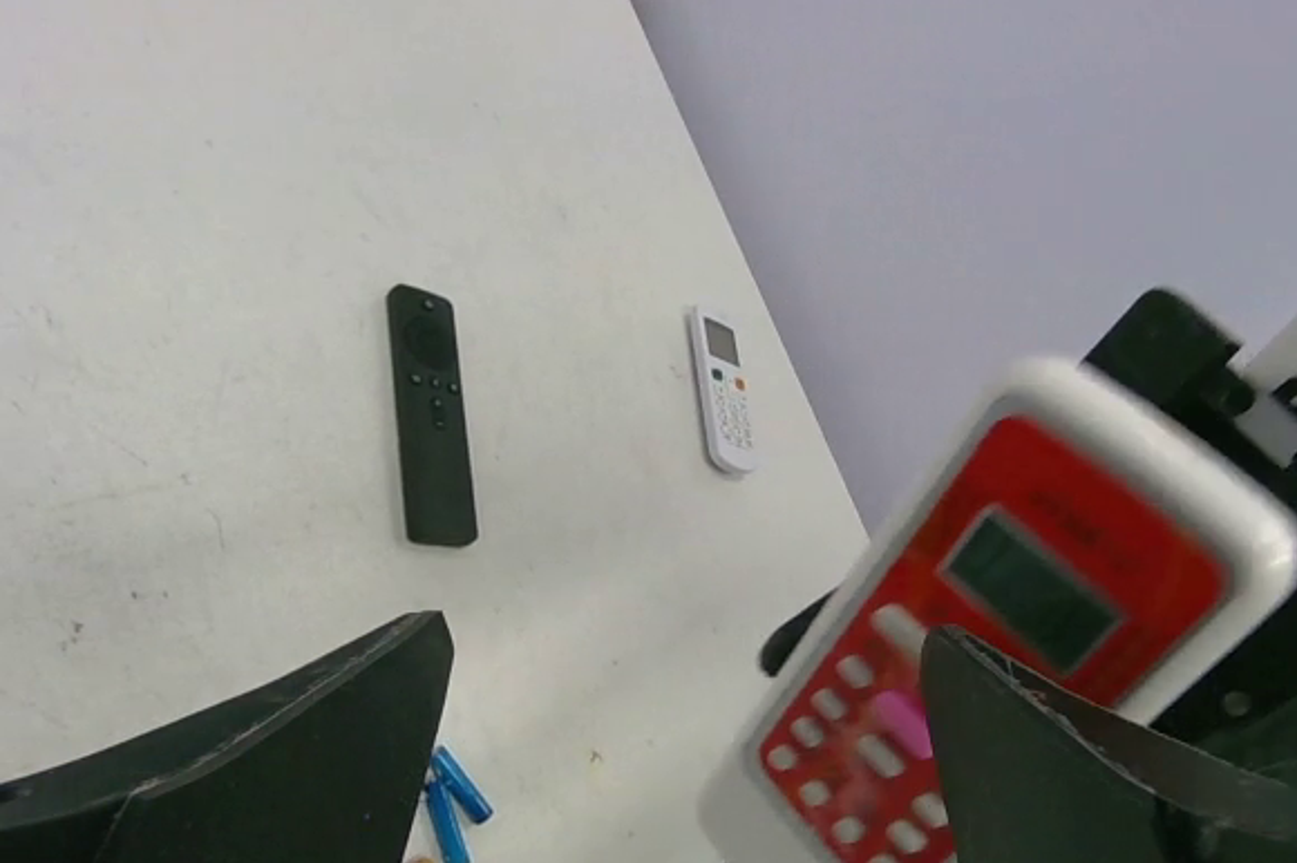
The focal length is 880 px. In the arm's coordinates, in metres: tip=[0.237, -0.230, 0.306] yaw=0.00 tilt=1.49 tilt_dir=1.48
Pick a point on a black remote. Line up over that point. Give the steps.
Black remote: at (430, 412)
Going straight down, the gripper lands at: (101, 859)
Gap right in the picture ~ 0.072 m
Gap up in the picture ~ 0.243 m
Picture right, in the arm's axes = (cos(yaw), sin(yaw)) = (cos(0.00), sin(0.00)) = (1.000, 0.000)
Picture up, in the arm's axes = (-sin(yaw), cos(yaw)) = (0.000, 1.000)
Move = gap right * picture right + gap up * picture up = 0.072 * (1.000, 0.000) + 0.243 * (0.000, 1.000) = (0.072, 0.243) m
Target = tip + move = (0.237, -0.230) + (0.072, 0.243) = (0.309, 0.013) m
Length of the move = sqrt(0.072**2 + 0.243**2) = 0.253 m
Lined up before the move (within 0.02 m)? 0.253 >= 0.02, so no
